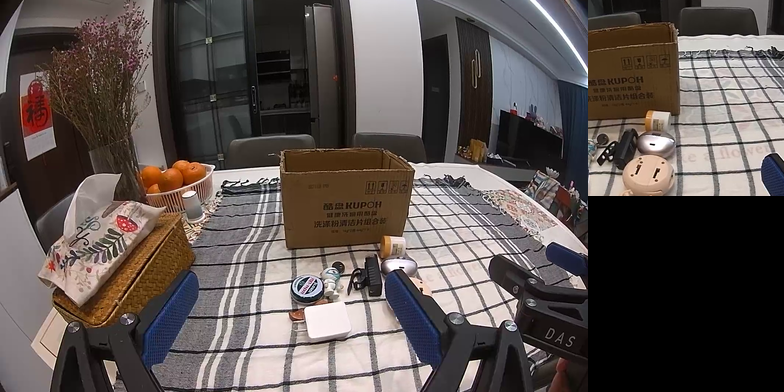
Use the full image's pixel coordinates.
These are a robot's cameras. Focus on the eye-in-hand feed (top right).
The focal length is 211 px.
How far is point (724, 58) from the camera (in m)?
0.65
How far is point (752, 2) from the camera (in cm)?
153.3
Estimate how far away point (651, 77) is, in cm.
36.3
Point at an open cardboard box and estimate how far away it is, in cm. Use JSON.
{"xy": [619, 82], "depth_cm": 36.6}
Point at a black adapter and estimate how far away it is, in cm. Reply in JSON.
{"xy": [625, 149], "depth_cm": 30.9}
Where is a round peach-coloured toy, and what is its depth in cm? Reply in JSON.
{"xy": [649, 175], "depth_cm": 25.9}
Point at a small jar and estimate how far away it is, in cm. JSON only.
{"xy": [658, 119], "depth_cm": 35.3}
